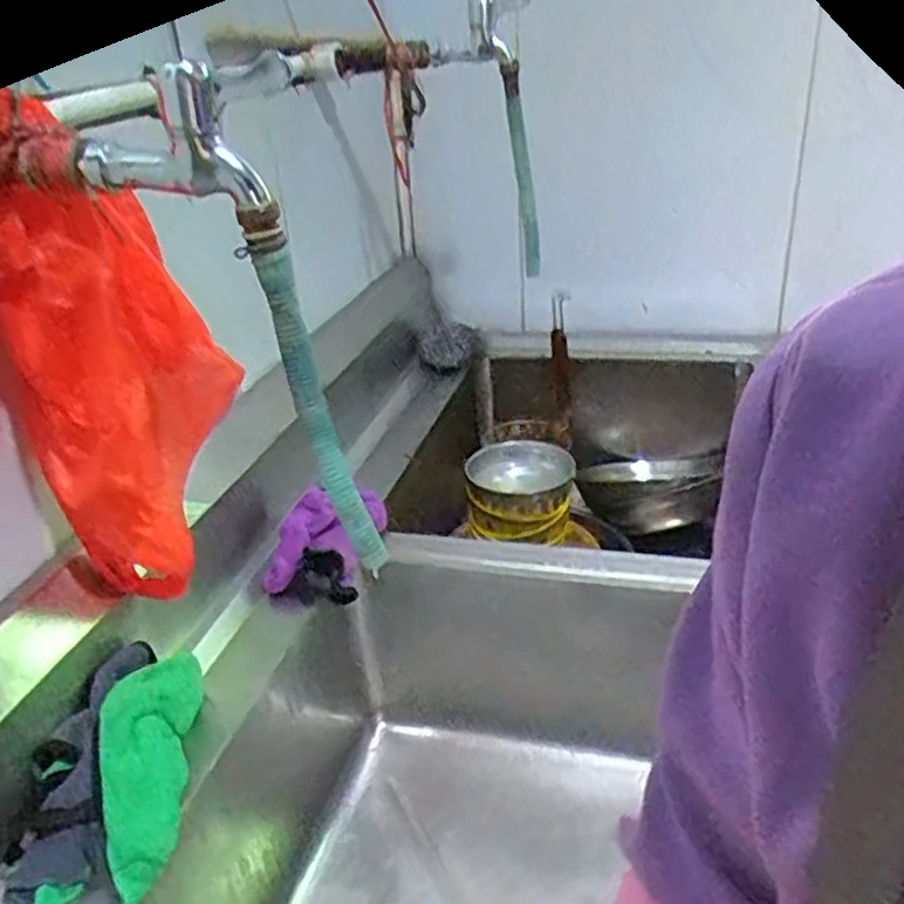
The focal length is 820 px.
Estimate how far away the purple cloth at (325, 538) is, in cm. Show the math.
Edges: (278, 528), (387, 528)
Actual span ≈ 10.5 cm
Span in pixels = 387 − 278 = 109 px
Distance = focal length × actual span / span in pixels = 820 × 10.5 / 109 = 79.0 cm
